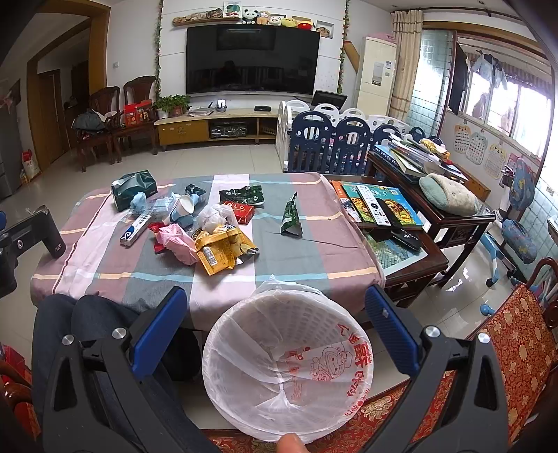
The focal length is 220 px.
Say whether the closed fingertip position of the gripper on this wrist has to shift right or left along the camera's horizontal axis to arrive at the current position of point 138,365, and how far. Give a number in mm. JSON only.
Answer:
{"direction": "left", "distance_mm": 56}

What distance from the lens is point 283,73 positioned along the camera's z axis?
7.348 ft

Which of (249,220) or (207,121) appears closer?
(249,220)

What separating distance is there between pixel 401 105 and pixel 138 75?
3603 mm

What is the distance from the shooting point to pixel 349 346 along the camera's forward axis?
0.340 meters

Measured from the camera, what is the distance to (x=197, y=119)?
209.8 cm

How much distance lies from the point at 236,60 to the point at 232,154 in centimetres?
127.3

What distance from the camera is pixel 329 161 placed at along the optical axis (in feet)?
5.990

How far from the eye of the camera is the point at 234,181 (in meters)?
0.739

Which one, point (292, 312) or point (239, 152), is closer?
point (292, 312)

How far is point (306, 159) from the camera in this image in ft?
5.918

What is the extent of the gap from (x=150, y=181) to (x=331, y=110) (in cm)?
250.5

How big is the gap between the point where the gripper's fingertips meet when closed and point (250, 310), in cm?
27.7

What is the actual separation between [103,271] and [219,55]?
2705 millimetres

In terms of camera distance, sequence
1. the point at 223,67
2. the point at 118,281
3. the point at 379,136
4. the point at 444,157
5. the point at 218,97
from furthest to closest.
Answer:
the point at 218,97
the point at 223,67
the point at 379,136
the point at 444,157
the point at 118,281

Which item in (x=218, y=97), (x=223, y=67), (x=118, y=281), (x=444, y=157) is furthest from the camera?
(x=218, y=97)

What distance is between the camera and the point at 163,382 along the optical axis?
0.285 metres

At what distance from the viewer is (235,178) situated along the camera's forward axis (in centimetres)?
76.0

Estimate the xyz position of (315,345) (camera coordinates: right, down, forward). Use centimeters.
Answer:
(8.4, 25.7, 40.8)

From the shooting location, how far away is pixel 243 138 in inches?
94.78

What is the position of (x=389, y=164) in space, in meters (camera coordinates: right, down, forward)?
(0.480, -0.262, 0.795)

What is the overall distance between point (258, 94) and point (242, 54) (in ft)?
2.006

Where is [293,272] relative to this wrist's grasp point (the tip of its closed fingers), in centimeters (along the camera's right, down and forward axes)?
(3.6, 6.3, 32.1)

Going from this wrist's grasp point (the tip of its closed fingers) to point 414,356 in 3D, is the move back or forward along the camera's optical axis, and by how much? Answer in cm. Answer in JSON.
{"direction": "back", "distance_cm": 7.4}

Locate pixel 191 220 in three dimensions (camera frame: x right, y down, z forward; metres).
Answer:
(-0.224, -0.014, 0.536)

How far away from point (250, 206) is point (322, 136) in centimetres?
136.0

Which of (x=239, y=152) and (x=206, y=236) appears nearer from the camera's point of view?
(x=206, y=236)
